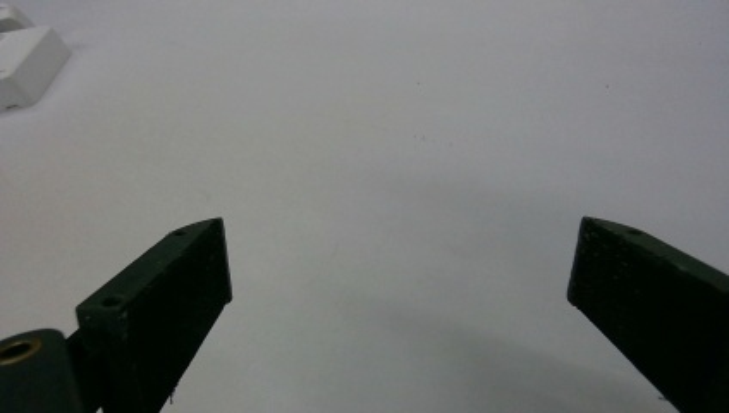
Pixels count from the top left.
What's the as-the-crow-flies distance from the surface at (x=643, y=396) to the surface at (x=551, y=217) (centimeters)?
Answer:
Estimated: 7.0 centimeters.
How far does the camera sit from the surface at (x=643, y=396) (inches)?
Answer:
4.5 inches, roughly.
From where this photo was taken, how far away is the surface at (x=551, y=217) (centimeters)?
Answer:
15.9 centimeters or so.
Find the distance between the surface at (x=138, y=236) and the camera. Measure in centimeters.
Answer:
It's 18.0 centimeters away.
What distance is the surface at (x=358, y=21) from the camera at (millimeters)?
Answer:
That's 300 millimeters.
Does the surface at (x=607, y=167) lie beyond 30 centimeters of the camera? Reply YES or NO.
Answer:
NO
